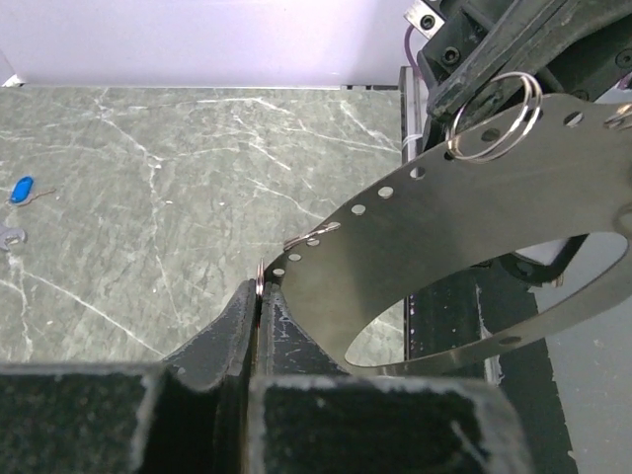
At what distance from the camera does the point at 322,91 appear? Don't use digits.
Six hundred sixty-two millimetres.
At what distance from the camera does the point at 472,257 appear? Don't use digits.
One hundred forty-four millimetres.
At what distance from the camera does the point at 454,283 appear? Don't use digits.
Four hundred twenty-five millimetres.
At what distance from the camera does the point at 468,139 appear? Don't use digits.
One hundred nineteen millimetres.
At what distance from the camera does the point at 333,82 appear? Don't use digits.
Seven hundred eighteen millimetres.
